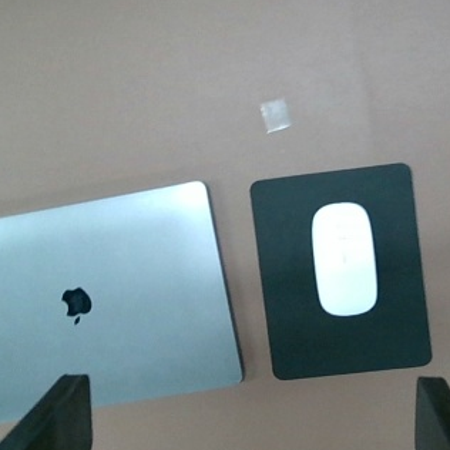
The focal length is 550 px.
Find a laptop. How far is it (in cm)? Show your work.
Position in the image: (106, 289)
Edge pixels: (65, 207), (102, 404)
Size in the image = √((102 - 65)² + (404 - 207)²) = 200 px
Real size ≈ 20.8 cm
Distance from the camera = focal length · real size / size in the image = 550 · 20.8 / 200 = 57.2 cm
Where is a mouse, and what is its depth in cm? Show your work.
Position in the image: (339, 228)
Edge pixels: (339, 202), (349, 316)
Size in the image = √((349 - 339)² + (316 - 202)²) = 114 px
Real size ≈ 11.5 cm
Distance from the camera = focal length · real size / size in the image = 550 · 11.5 / 114 = 55.5 cm
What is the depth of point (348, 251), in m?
0.555
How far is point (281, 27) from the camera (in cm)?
54.9
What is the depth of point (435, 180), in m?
0.548
